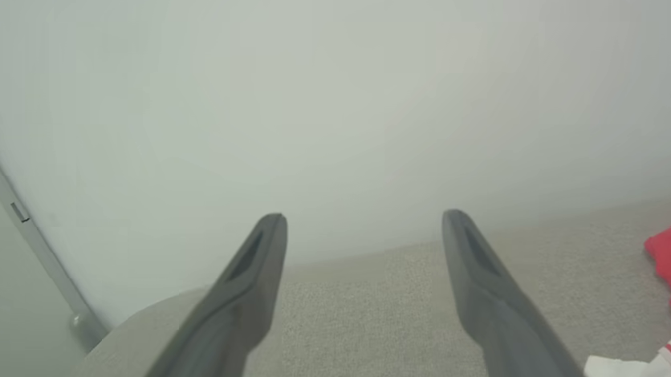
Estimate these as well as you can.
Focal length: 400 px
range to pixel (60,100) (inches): 25.1
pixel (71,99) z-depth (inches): 25.0
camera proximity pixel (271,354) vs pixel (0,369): pixel (271,354)
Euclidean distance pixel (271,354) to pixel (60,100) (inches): 21.4
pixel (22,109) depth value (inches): 25.6
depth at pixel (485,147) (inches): 22.8
